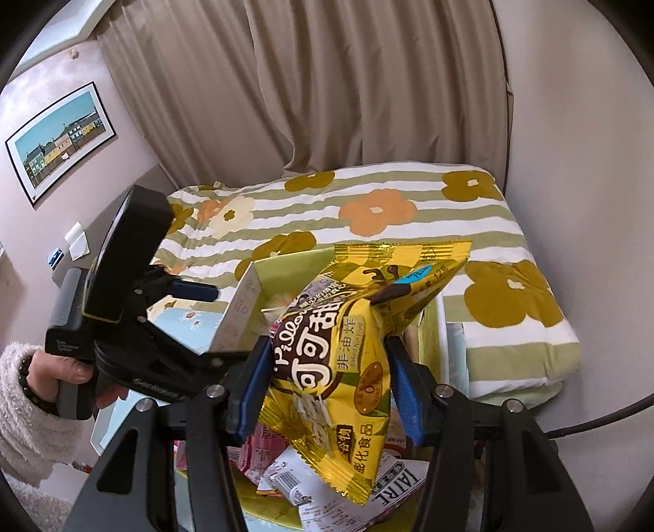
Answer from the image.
- The point at (220,84) and the yellow cocoa puff bag at (360,348): which of them is farther from the lens?
- the point at (220,84)
- Compute the depth of the point at (514,265) in camera coordinates. (Unit: millimeters)
- 560 millimeters
- Give me the range from the camera to the point at (250,122). (Unit: millimeters)
- 1250 millimeters
- Find the depth of the point at (506,315). (Unit: millimeters)
- 458 millimeters
- I'm trying to figure out if the point at (235,330) or the point at (121,304) is closer to the camera. Which?
- the point at (121,304)
- Quick sanity check: the point at (298,257) more than 700 millimeters out from the camera?
- no
